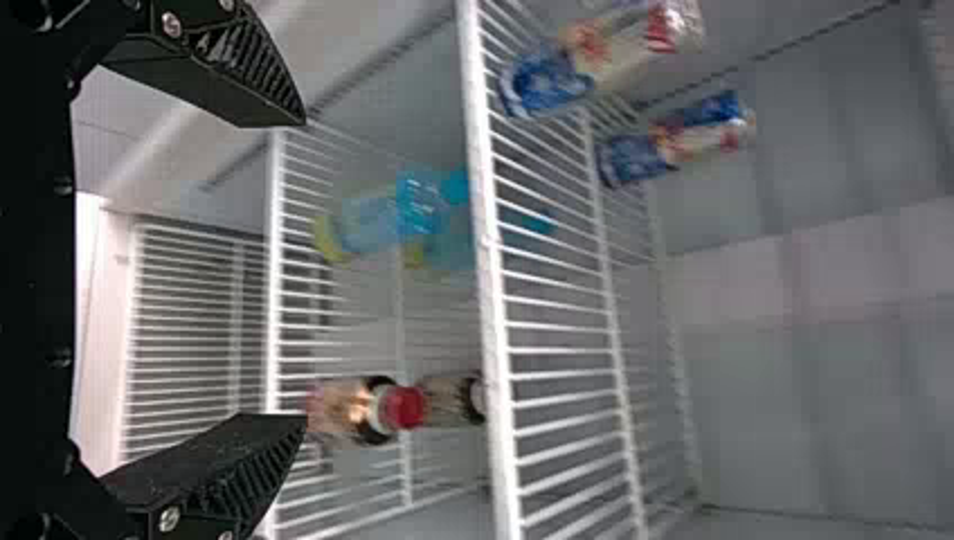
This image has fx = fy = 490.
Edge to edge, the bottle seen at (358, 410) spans 5.8 cm.
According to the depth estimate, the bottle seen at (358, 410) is 43.6 cm from the camera.
